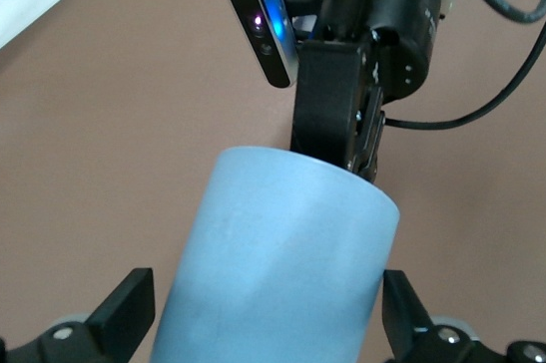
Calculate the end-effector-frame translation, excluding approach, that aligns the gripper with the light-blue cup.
right: 7 millimetres, up: 26 millimetres
